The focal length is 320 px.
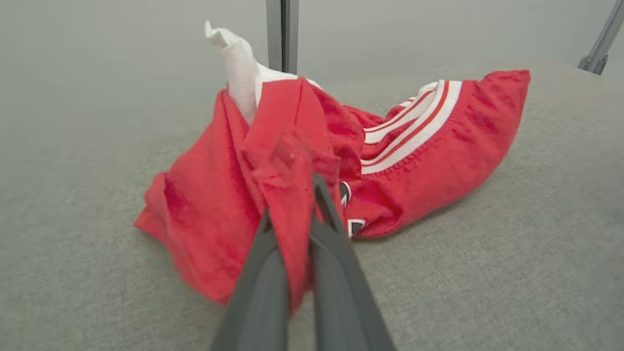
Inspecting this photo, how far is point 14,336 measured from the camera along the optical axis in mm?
150

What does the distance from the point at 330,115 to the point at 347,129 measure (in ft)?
0.050

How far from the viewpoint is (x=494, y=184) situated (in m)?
0.244

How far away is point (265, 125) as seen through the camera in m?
0.157

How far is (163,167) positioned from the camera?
256mm

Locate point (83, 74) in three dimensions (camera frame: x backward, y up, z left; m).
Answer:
(-0.530, 0.175, 0.395)

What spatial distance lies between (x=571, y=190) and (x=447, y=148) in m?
0.118

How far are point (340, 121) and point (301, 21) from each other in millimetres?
487

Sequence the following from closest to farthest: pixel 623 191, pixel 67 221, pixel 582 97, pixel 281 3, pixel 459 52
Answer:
pixel 67 221 → pixel 623 191 → pixel 582 97 → pixel 281 3 → pixel 459 52

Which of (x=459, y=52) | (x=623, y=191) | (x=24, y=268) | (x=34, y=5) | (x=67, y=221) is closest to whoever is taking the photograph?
(x=24, y=268)

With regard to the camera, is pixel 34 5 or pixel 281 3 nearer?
pixel 34 5

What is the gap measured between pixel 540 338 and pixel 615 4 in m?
1.250

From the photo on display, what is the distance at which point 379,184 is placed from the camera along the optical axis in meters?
0.199

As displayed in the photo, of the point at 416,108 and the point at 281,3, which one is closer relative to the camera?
the point at 416,108

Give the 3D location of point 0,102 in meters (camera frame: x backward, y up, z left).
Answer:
(-0.507, 0.123, 0.524)

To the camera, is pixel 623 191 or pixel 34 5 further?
pixel 34 5

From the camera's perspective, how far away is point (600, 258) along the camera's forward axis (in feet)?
0.651

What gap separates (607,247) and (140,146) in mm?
362

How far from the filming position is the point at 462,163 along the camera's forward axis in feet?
0.686

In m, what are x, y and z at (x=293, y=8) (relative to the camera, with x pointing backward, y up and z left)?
(-0.599, 0.321, 0.037)

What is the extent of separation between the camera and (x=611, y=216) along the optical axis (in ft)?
0.740

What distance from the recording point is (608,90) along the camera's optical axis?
16.32 inches

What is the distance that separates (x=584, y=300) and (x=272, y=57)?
0.604 metres
